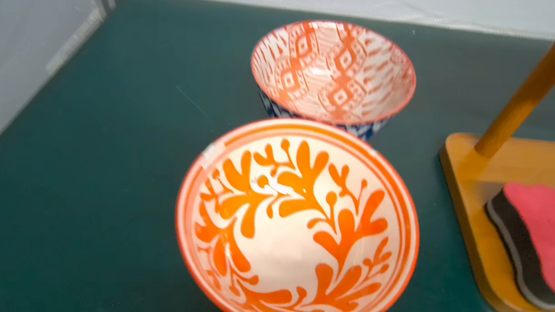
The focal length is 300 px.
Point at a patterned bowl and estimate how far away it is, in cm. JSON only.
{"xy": [297, 217], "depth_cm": 18.9}
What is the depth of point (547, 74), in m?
0.19
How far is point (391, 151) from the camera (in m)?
0.25
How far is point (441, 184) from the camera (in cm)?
23.1
